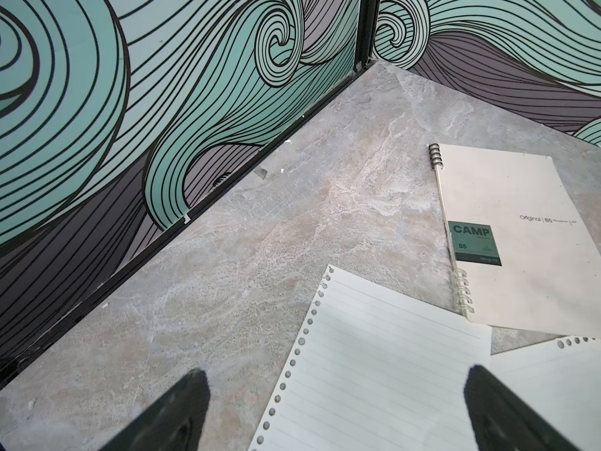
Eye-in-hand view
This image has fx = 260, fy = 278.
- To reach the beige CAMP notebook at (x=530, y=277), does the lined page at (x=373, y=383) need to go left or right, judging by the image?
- Right.
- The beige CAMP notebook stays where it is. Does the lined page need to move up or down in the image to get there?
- Up.
